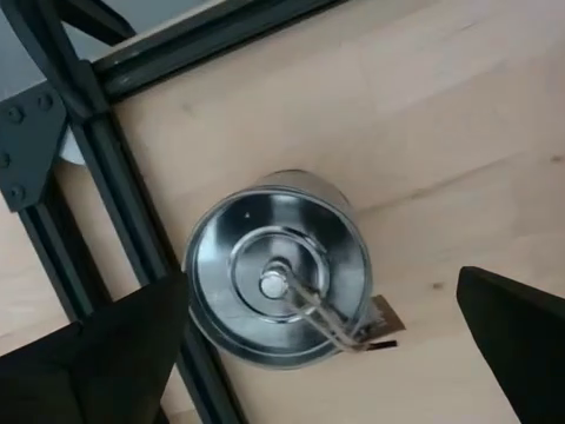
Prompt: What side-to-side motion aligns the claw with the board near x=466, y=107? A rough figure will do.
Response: To be in line with the board near x=466, y=107, the fingertips should slide 90 mm to the right.

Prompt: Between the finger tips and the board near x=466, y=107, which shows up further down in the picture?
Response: In the picture, the finger tips appear further down.

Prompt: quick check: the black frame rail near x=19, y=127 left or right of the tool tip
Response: The black frame rail near x=19, y=127 lies to the gripper's left.

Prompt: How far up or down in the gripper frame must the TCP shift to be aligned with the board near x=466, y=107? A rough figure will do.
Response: In the end effector frame, the vertical misalignment between the approach axis and the board near x=466, y=107 is 40 mm up.

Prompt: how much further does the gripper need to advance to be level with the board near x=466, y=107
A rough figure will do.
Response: Looking down the gripper's axis, the fingertips are behind the board near x=466, y=107 by 122 mm.

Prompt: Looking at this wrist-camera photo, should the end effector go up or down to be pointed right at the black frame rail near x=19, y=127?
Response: To aim directly at the black frame rail near x=19, y=127, the end effector must shift, in its own camera frame, up.

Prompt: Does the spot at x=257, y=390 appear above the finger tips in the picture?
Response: No.

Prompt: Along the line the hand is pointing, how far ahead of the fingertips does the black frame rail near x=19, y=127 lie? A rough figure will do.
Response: For the fingertips to be even with the black frame rail near x=19, y=127, the arm must advance 116 mm.

